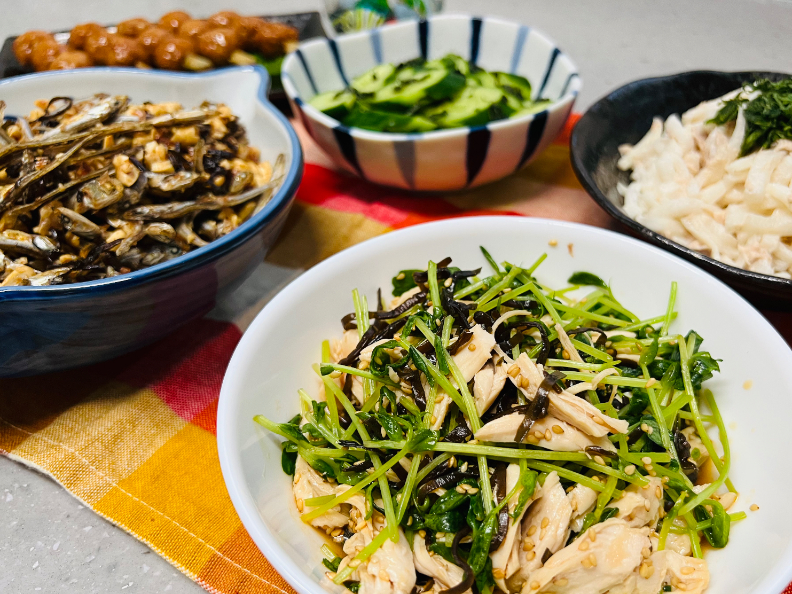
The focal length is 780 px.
Prompt: Say the depth of the shredded chicken salad at (511, 462). Use metres.
Response: 0.220 m.

